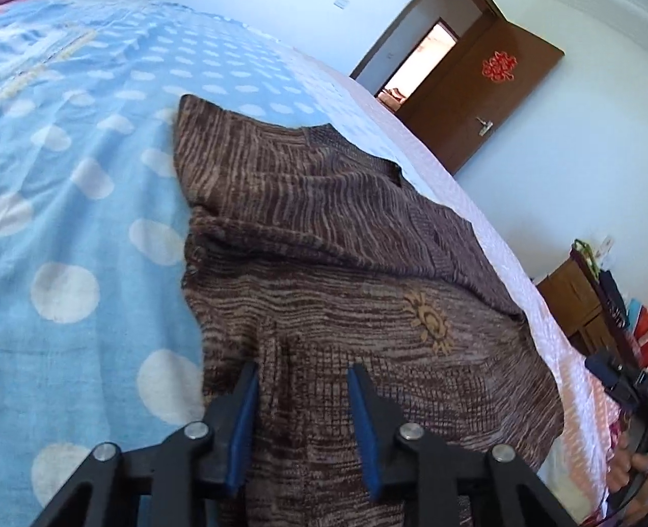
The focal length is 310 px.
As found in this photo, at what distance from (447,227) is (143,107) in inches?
14.70

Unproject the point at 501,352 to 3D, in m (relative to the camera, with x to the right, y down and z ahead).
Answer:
(0.180, 0.085, 0.267)

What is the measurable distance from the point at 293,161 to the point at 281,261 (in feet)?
0.425

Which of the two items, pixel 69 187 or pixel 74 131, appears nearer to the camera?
pixel 69 187

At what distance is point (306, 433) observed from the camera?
0.350ft

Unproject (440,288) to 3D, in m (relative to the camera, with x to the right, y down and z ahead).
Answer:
(0.104, 0.021, 0.261)

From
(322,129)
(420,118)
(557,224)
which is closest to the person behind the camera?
(322,129)

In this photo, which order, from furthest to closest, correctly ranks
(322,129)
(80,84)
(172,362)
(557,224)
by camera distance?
1. (557,224)
2. (322,129)
3. (80,84)
4. (172,362)

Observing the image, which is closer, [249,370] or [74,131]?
[249,370]

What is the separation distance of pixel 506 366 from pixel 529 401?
0.054 metres

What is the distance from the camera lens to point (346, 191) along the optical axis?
24.6cm

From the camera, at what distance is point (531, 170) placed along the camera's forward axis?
1883mm

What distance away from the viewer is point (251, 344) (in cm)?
11.9

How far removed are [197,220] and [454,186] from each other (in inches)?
29.25

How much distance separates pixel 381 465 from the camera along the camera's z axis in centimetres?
6.3

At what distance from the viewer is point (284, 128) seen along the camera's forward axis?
0.295m

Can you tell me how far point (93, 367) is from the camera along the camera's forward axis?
0.080 m

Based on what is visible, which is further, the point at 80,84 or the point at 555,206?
the point at 555,206

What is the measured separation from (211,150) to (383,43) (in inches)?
169.25

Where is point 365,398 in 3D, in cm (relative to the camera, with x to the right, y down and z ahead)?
(1.4, 4.2, 9.1)

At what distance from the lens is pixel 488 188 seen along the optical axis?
7.156 ft

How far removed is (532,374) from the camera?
286mm

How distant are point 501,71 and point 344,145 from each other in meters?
2.646
